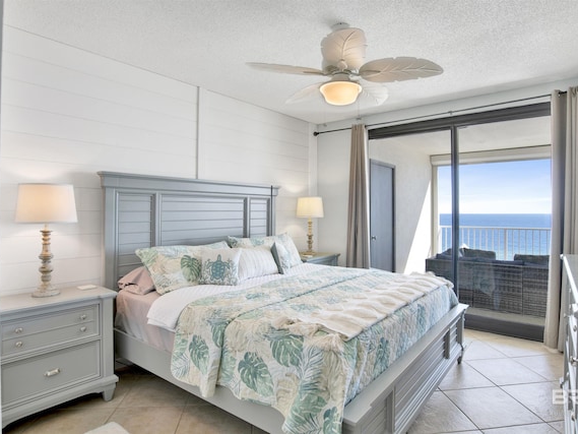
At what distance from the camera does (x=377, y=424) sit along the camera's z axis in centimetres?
178

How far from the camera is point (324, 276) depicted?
316 cm

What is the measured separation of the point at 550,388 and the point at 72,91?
442 centimetres

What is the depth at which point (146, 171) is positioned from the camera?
10.9ft

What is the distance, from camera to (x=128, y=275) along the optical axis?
294 centimetres

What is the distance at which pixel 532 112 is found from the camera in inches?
144

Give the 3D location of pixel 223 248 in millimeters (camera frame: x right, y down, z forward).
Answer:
(-602, 293, 3282)

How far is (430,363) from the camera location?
243 centimetres

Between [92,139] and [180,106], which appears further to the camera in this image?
[180,106]

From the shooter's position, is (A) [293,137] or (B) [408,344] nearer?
(B) [408,344]

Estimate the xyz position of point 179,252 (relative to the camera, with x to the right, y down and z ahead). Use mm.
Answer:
(-931, 303, 3014)

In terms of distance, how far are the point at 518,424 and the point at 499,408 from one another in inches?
7.6

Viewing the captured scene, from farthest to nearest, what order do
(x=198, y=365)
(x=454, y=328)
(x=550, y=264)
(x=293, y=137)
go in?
(x=293, y=137), (x=550, y=264), (x=454, y=328), (x=198, y=365)

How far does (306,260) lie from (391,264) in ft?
5.16

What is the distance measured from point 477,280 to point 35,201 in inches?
174

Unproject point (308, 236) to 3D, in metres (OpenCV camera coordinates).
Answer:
(0.27, 0.27, 4.90)

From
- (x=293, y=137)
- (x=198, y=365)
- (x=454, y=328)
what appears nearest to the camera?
(x=198, y=365)

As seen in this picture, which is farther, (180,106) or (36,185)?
(180,106)

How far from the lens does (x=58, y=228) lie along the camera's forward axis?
277 centimetres

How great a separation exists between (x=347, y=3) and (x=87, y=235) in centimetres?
262

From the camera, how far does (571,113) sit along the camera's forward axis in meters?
3.32

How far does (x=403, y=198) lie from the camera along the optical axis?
514 centimetres

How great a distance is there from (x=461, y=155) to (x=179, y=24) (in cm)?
339
